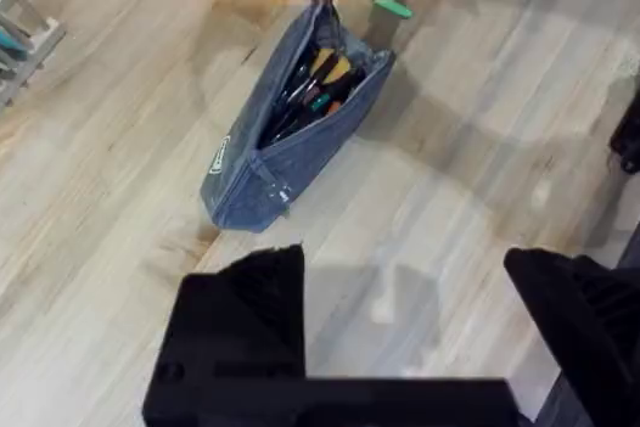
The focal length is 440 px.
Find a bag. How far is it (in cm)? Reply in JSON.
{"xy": [258, 178], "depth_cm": 37.4}
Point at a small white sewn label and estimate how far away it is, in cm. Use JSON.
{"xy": [215, 169], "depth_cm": 41.5}
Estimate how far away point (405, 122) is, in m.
0.48
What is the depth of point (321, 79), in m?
0.45
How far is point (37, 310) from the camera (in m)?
0.42
